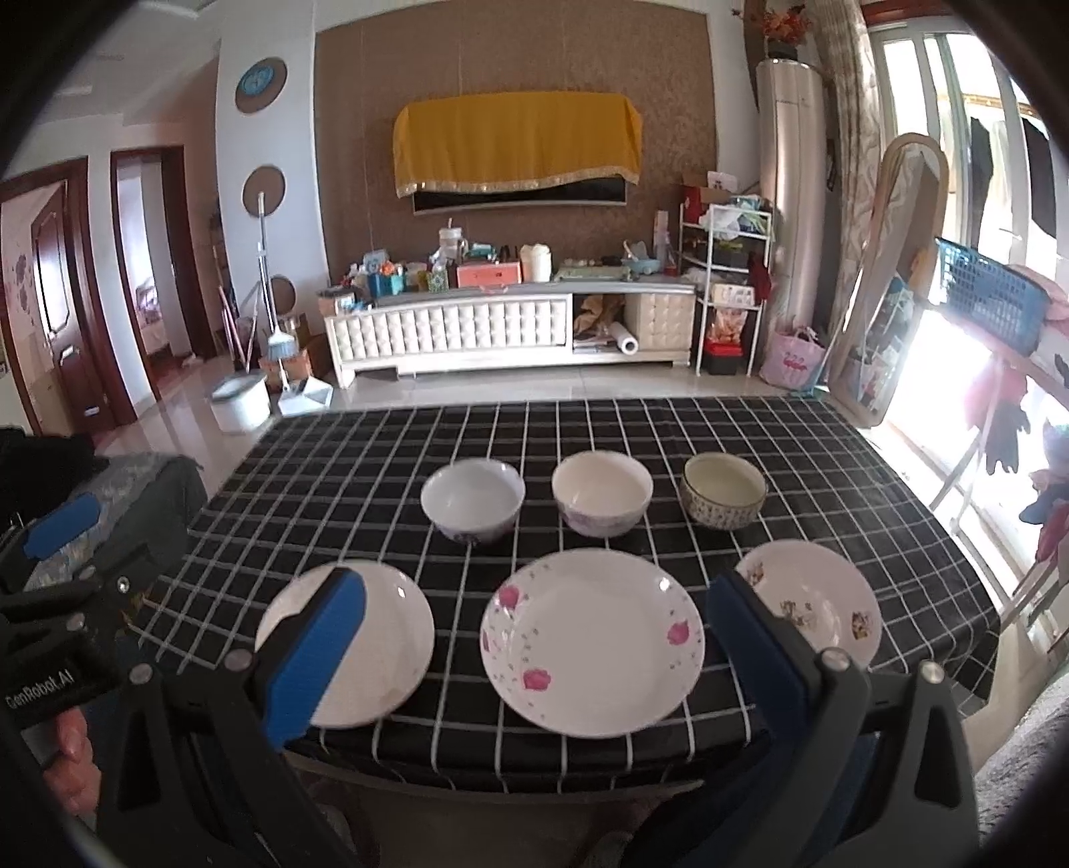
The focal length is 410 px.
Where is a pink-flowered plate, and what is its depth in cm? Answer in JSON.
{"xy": [592, 641], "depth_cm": 32.4}
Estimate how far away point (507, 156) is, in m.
1.500
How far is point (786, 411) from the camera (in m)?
0.657
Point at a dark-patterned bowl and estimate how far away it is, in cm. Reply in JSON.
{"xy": [723, 491], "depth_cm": 42.8}
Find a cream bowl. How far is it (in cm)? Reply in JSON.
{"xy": [602, 493], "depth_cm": 46.2}
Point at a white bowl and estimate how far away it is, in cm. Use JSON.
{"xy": [473, 501], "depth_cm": 45.5}
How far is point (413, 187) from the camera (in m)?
1.546
